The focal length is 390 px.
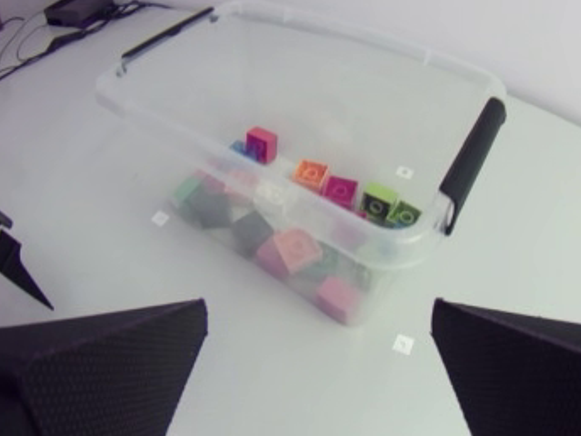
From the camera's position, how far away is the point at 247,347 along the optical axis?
318 mm

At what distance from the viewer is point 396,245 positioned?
16.7cm

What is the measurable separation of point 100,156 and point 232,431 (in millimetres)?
392

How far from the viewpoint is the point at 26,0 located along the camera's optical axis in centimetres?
116.5

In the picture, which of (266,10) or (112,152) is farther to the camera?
(112,152)

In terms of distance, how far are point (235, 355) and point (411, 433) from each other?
0.16 m

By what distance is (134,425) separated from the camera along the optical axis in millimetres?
66

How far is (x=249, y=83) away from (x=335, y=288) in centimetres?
25.1

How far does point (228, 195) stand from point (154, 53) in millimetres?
155

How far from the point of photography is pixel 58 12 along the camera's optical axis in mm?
807

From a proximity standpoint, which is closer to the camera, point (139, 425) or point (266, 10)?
point (139, 425)

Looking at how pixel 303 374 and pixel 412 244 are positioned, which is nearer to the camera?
pixel 412 244

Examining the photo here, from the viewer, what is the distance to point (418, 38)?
569 mm

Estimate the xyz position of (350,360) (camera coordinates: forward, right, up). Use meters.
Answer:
(0.305, 0.049, -0.120)

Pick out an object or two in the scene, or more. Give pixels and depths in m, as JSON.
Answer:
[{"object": "container", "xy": [306, 36], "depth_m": 0.330}]

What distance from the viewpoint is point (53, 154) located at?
0.50 metres

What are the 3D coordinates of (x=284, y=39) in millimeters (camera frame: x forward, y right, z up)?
(347, -8, 173)

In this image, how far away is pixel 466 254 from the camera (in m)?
0.36
